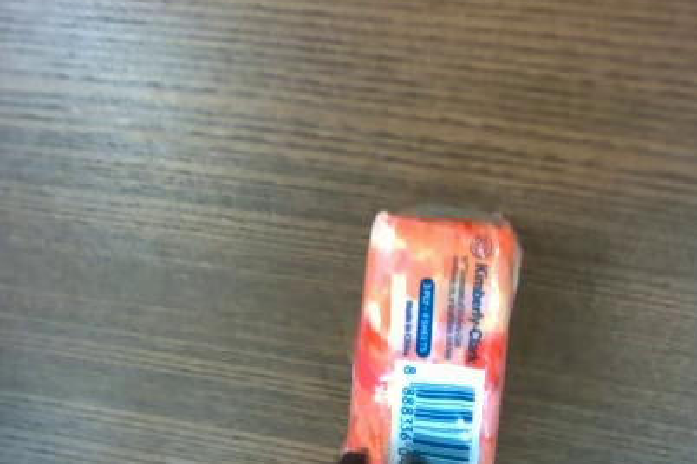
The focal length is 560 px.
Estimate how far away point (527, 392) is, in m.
0.153
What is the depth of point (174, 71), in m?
0.150
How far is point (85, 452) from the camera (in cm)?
17.2
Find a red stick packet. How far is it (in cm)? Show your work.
Location: (444, 258)
Opposite edges: (352, 388), (498, 407)
Size in pixels = sqrt((498 - 352)^2 + (407 - 388)^2) = 147 px
Actual size ≈ 2.7 cm
Distance from the camera = focal length * actual size / size in pixels = 560 * 2.7 / 147 = 10.3 cm
